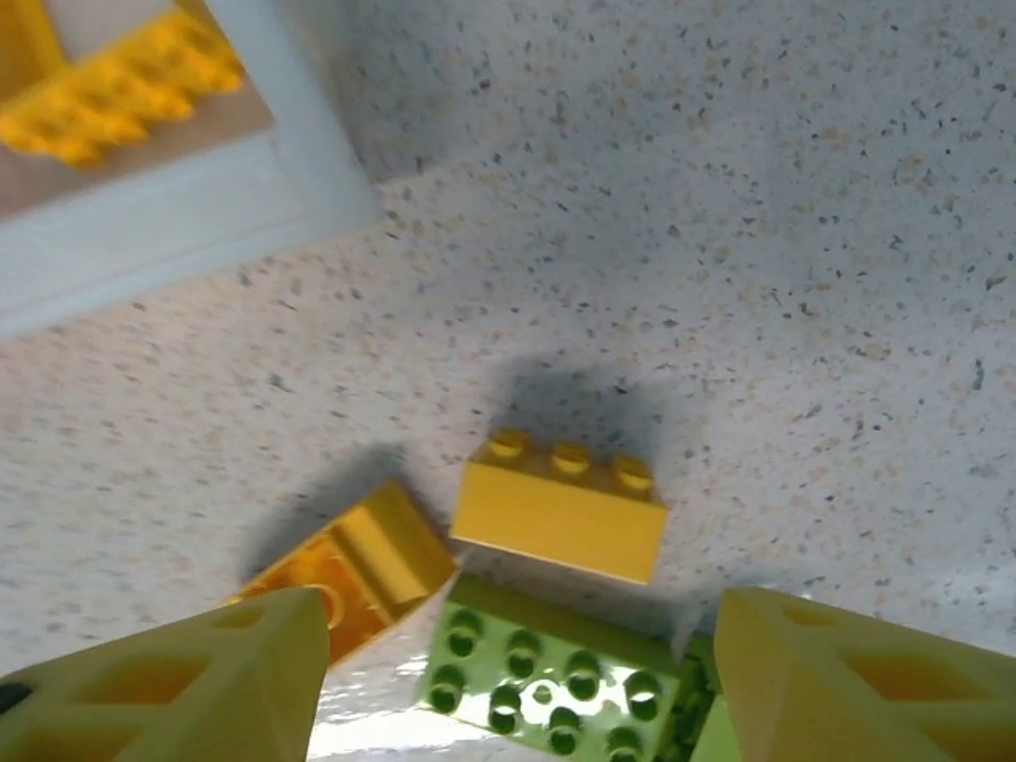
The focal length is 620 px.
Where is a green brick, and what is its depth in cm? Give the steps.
Position in the image: (573, 686)
Edge pixels: (435, 639), (674, 720)
Span in the image = √((674 - 435)² + (720 - 639)²) = 252 px
Physical span ≈ 6.4 cm
Depth = focal length · physical span / span in the image = 620 · 6.4 / 252 = 15.7 cm
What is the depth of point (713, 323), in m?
0.167
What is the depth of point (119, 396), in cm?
18.8
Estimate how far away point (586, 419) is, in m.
0.173
